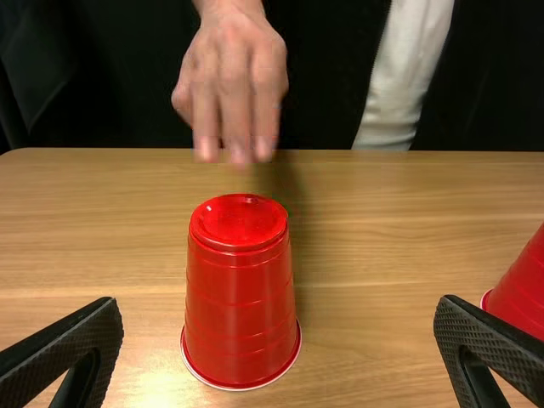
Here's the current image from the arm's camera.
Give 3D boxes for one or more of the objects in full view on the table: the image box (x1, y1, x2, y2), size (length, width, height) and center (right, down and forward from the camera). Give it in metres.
1. red plastic cup: [181, 194, 301, 390]; [0.071, 0.067, 0.115]; [-0.020, 0.064, 0.223] m

